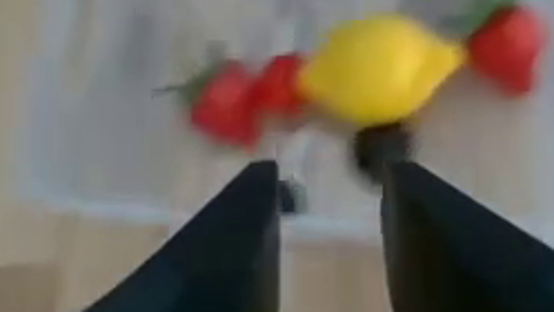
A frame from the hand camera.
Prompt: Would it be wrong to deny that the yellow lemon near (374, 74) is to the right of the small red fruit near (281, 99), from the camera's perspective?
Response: yes

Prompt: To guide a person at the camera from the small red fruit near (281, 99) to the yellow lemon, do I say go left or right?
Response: right

